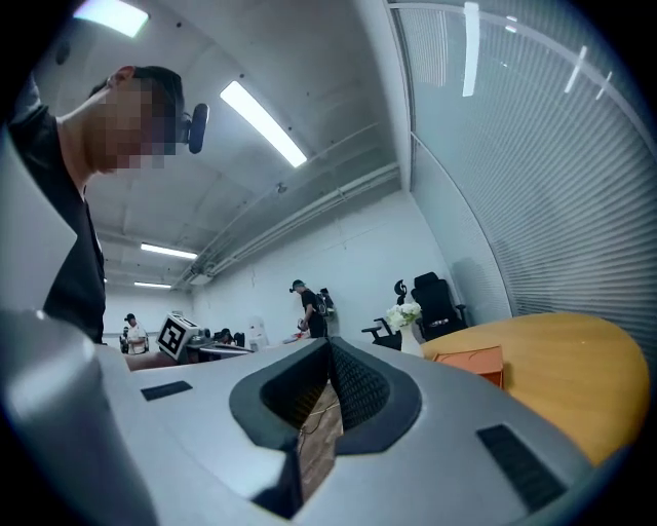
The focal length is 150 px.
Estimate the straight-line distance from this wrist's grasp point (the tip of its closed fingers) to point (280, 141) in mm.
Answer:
1953

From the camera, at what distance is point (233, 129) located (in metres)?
1.68

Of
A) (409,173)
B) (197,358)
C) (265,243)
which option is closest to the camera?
(197,358)

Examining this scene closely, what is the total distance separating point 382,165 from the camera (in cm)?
248.3

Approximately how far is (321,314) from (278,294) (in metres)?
1.29

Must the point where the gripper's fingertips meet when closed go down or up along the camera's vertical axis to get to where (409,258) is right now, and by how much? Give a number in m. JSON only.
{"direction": "up", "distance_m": 0.118}

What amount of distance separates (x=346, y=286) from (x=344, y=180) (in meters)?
1.95

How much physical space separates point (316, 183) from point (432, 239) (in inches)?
90.01

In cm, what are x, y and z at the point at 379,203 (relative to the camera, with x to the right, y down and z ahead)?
(89.5, -104.7, 260.2)

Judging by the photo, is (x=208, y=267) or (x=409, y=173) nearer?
(x=409, y=173)

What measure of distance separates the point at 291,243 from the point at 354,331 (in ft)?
7.09

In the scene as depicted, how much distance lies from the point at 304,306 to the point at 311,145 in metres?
2.70

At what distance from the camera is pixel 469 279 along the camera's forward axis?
1255mm

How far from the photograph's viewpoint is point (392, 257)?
2371 mm

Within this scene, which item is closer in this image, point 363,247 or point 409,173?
point 409,173

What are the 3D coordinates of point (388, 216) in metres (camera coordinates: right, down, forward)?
(1.012, -0.789, 2.492)

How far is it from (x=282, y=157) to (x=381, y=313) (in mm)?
3144

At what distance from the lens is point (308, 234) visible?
3133 mm

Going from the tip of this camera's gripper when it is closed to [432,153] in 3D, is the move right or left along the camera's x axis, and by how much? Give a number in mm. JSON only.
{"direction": "right", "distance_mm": 899}

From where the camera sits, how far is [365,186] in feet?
7.51

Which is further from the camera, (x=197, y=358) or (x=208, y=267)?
(x=208, y=267)

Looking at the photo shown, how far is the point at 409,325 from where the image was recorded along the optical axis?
2.075ft

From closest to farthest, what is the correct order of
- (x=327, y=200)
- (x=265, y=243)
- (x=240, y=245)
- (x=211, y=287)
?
(x=327, y=200) → (x=265, y=243) → (x=240, y=245) → (x=211, y=287)

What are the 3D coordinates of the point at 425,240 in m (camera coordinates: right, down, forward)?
(1.490, -0.335, 2.167)

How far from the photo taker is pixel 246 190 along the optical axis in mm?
2822

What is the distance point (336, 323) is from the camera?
261.6cm

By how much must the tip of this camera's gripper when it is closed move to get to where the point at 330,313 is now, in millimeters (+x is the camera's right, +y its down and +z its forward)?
(22, 785, 2356)
